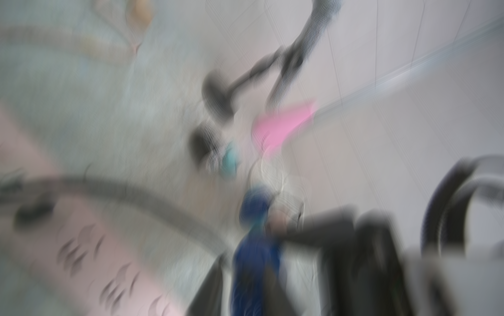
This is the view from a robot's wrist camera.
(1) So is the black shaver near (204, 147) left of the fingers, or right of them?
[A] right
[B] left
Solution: [B] left
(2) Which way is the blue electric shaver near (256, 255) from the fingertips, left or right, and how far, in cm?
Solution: 0.8 cm right
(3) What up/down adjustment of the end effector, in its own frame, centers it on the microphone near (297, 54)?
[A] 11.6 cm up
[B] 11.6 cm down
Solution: [A] 11.6 cm up
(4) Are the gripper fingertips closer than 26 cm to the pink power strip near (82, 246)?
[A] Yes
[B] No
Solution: [A] Yes
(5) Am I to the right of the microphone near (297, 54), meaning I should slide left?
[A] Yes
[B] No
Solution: [B] No
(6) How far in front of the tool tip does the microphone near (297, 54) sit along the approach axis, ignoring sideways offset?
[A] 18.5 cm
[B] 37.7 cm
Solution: [B] 37.7 cm
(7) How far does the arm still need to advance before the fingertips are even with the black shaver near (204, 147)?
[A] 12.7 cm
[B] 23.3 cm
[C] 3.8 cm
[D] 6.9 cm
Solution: [B] 23.3 cm
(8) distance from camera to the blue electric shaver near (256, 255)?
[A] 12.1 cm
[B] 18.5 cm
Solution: [A] 12.1 cm
